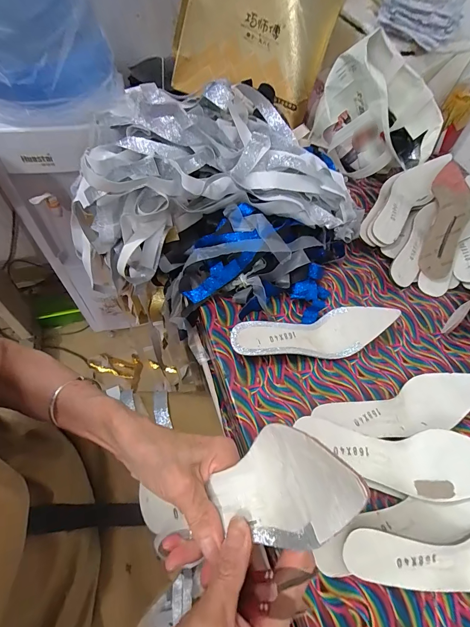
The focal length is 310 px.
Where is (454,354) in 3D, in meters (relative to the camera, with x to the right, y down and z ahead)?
(0.359, 0.067, 0.508)

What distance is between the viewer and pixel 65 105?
56.0cm

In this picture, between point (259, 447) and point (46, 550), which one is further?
point (46, 550)

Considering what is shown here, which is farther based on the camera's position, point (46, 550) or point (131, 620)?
point (131, 620)

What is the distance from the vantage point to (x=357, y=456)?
378 mm

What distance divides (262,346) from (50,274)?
3.877ft

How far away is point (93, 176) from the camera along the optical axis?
1.562ft

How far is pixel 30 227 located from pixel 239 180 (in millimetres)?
564

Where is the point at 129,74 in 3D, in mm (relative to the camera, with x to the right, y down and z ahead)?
(-265, -604, 783)

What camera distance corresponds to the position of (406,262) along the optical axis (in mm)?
568

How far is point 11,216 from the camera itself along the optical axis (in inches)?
41.55

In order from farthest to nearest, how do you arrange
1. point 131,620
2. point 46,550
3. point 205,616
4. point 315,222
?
point 315,222, point 131,620, point 46,550, point 205,616

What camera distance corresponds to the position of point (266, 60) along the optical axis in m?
0.766

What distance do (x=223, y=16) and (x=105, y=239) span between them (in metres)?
0.618

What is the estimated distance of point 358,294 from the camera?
55.0 centimetres

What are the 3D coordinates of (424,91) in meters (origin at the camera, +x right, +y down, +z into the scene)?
(0.392, -0.460, 0.643)

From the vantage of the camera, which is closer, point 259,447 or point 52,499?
point 259,447

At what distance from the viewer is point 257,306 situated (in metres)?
0.510

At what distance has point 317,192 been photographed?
0.506m

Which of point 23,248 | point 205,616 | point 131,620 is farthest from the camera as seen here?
point 23,248

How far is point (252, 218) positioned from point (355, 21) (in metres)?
0.697

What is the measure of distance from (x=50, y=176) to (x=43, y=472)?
591 mm

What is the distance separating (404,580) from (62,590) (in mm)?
359
